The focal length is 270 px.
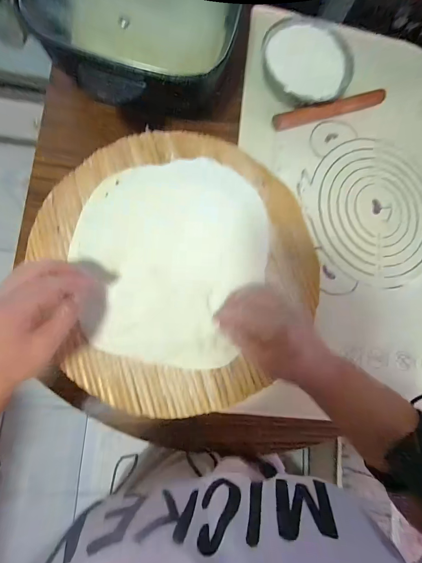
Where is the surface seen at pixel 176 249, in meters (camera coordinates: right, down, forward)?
(-0.042, -0.038, 0.332)

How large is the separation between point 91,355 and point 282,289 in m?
0.25

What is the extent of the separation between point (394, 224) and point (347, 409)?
408 mm

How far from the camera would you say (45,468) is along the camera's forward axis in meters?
1.01

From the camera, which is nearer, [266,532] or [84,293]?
[266,532]

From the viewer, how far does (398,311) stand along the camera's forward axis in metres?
0.51

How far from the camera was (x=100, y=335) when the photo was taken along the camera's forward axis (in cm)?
32.6

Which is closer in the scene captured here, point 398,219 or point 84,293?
point 84,293

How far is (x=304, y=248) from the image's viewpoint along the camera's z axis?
0.39m

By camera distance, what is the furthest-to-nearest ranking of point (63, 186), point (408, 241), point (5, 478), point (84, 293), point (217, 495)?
1. point (5, 478)
2. point (408, 241)
3. point (63, 186)
4. point (84, 293)
5. point (217, 495)

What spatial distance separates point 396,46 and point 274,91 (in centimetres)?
27.1

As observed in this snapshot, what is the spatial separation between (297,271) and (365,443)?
20.8 cm

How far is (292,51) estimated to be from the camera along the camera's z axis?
20.53 inches

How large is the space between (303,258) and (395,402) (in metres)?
0.20

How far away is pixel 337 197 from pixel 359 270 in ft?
0.47

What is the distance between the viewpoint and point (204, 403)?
336mm

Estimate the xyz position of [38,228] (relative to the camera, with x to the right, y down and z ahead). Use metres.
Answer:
(-0.212, -0.065, 0.337)

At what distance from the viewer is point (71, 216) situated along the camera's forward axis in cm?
35.0

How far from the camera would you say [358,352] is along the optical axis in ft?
1.59

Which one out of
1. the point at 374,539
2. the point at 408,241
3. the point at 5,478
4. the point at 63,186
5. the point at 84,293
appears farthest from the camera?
the point at 5,478

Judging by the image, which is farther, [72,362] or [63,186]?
[63,186]

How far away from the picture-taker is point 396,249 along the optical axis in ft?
1.68

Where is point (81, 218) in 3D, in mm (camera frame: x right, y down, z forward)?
(-163, -79, 345)
